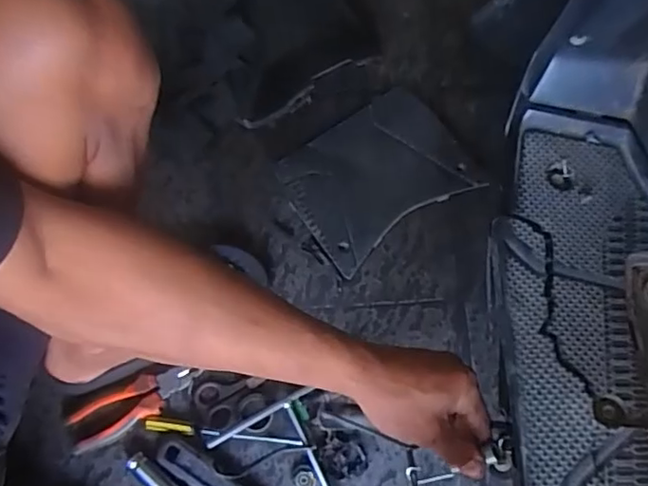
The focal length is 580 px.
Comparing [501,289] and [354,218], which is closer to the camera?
[501,289]

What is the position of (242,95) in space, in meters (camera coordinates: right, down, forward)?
(-0.105, -0.191, 0.752)

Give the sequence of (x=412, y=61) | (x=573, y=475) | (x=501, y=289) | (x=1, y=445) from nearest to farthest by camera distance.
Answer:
(x=573, y=475), (x=501, y=289), (x=1, y=445), (x=412, y=61)

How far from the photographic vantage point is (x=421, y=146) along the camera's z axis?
0.760m

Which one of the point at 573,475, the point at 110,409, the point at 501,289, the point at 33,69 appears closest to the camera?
the point at 33,69

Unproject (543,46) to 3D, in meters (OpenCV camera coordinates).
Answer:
(0.172, -0.154, 0.461)

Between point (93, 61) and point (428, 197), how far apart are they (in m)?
0.491

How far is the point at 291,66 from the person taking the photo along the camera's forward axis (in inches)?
29.06

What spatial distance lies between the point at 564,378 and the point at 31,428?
584 millimetres

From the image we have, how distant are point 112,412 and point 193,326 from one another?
377 millimetres

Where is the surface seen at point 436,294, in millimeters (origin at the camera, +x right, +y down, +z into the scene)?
(141, 64, 730)

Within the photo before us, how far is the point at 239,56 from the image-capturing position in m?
0.733

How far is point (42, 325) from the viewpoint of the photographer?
0.380 meters

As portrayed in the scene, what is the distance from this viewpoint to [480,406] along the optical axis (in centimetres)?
45.9

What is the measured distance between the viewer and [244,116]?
2.495 ft

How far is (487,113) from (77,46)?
21.90 inches

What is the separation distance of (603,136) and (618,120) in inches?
0.73

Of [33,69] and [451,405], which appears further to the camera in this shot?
[451,405]

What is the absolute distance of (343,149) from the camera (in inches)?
30.07

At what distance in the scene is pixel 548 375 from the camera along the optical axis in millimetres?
401

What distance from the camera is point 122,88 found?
1.236 feet

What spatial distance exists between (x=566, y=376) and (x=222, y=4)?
0.579 m

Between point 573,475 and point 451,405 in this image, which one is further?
point 451,405
